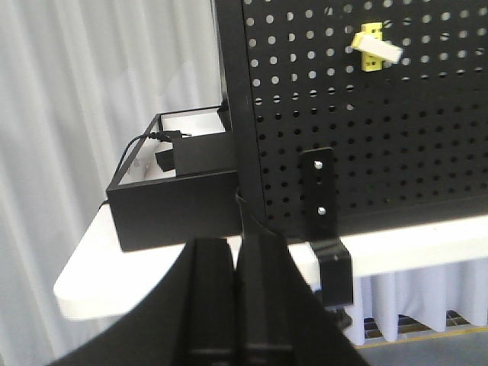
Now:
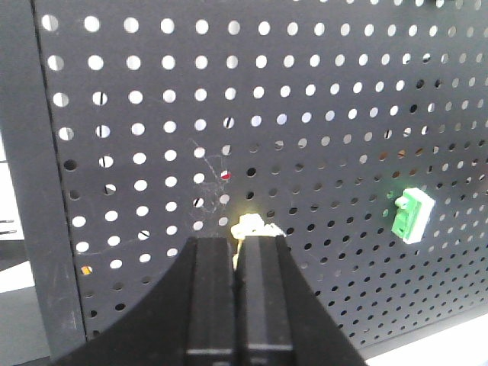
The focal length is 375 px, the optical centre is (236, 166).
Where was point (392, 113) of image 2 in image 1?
out of view
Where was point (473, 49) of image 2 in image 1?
out of view
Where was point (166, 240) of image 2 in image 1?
[308, 40]
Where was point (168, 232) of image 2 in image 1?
[310, 33]
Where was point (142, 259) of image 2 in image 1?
[292, 56]
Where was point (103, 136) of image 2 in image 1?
out of view
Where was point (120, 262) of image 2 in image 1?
[277, 57]
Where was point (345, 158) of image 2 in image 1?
out of view
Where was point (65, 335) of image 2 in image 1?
[242, 113]
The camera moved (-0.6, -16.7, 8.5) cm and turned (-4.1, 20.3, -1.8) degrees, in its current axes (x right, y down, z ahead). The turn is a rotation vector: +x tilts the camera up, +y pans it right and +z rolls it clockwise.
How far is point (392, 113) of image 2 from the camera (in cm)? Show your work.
Match in image 1: out of view, so can't triangulate
Depth by eye ≈ 23.7 cm
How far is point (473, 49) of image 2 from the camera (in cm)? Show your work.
Match in image 1: out of view, so can't triangulate
Depth by eye ≈ 24.0 cm
